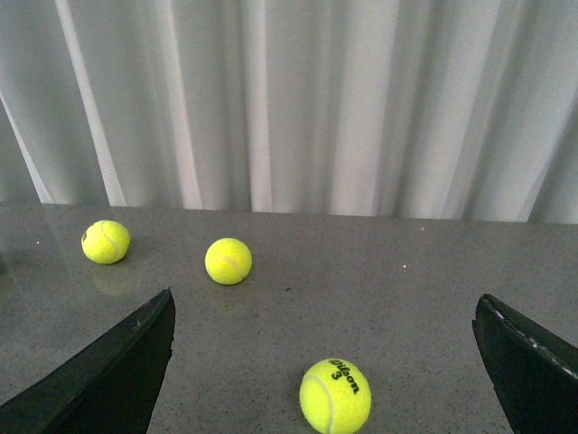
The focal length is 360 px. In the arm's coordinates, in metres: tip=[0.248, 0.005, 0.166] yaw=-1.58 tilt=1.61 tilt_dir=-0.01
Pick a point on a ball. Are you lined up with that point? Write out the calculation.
Ball: pixel (334, 392)
Spot straight below the gripper: below the picture
Gap right in the picture: about 0.027 m
Gap up in the picture: about 0.131 m
Picture right, in the arm's axes = (cos(yaw), sin(yaw)) = (cos(-1.58), sin(-1.58)) = (-0.009, -1.000)
Picture up, in the arm's axes = (-sin(yaw), cos(yaw)) = (1.000, -0.009)
Move = gap right * picture right + gap up * picture up = 0.027 * (-0.009, -1.000) + 0.131 * (1.000, -0.009) = (0.131, -0.028) m
Target = tip + move = (0.248, 0.005) + (0.131, -0.028) = (0.379, -0.023) m
Distance to move = sqrt(0.131^2 + (-0.028)^2) = 0.134 m
Lined up (within 0.02 m)? 0.134 >= 0.02, so no
